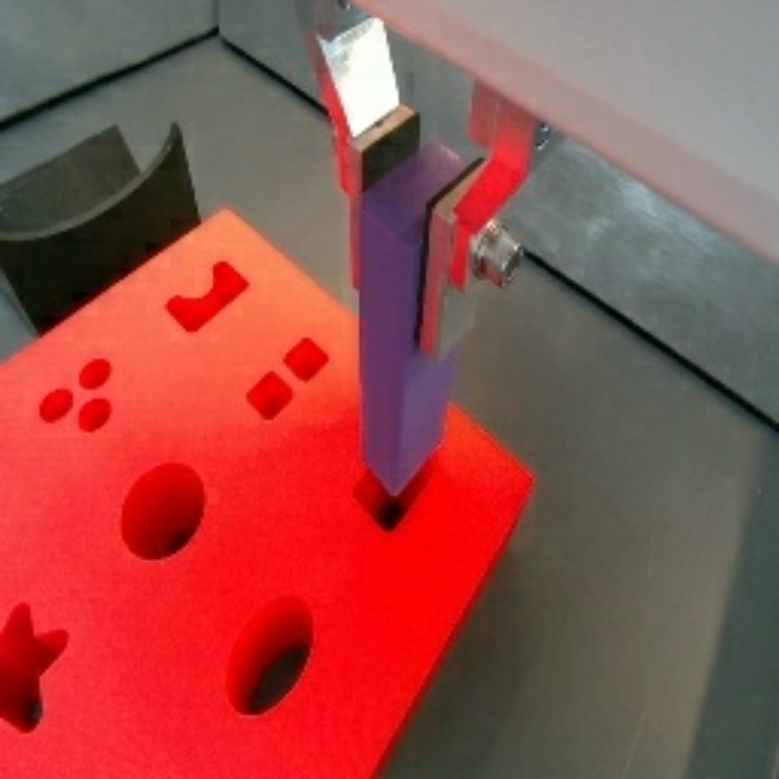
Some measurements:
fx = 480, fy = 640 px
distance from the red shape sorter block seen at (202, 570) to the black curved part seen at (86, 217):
0.190 m
